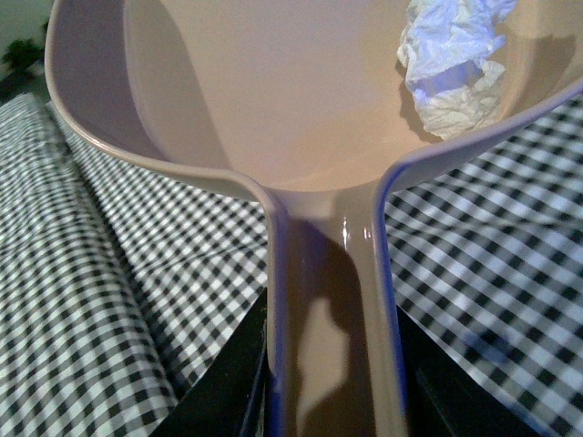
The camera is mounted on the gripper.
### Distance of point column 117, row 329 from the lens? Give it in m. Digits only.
0.355

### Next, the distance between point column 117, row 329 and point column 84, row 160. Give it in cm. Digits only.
55.5

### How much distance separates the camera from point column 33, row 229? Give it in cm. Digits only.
51.3

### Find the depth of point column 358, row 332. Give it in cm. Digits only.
8.4

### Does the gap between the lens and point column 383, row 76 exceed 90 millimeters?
Yes.

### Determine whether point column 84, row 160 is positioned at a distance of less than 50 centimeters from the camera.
No.

